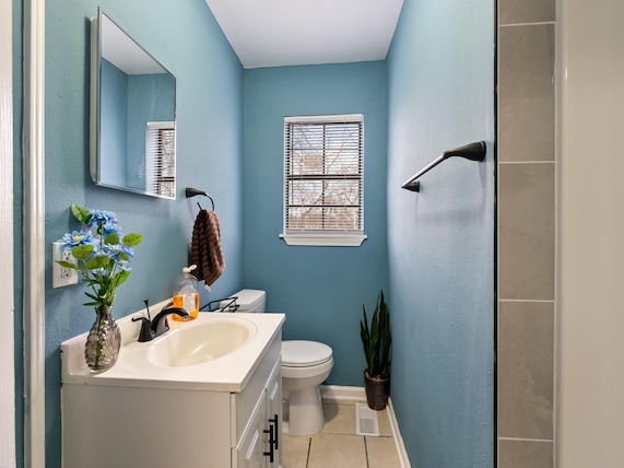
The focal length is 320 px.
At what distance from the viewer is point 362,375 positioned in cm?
240

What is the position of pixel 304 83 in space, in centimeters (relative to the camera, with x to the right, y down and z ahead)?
(-6, -115, 244)

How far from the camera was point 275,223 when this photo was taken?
8.12 feet

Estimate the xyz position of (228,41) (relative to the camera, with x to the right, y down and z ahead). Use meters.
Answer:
(-0.56, -1.31, 2.16)

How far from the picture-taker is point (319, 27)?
2030 millimetres

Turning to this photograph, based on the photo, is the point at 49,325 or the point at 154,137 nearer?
the point at 49,325

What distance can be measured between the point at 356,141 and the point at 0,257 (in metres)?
2.35

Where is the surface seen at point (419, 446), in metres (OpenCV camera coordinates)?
(0.48, 0.95, 1.44)

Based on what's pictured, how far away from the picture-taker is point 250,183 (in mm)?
2491

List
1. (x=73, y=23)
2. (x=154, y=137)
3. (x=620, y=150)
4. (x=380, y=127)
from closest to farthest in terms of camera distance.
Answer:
(x=620, y=150) < (x=73, y=23) < (x=154, y=137) < (x=380, y=127)

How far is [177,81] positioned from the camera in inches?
58.8

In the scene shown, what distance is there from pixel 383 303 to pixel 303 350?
0.68 metres

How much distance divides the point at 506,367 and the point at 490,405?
0.11 m

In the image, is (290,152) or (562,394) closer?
(562,394)

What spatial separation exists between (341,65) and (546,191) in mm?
2070

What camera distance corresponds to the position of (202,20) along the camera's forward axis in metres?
1.76

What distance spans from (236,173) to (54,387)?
1.72 metres

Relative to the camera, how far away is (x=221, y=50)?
2.03 metres

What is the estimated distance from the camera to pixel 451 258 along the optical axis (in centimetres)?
106

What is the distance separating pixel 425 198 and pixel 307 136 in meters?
1.42

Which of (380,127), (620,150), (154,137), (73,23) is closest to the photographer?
(620,150)

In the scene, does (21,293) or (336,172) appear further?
(336,172)

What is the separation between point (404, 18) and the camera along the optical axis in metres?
1.77
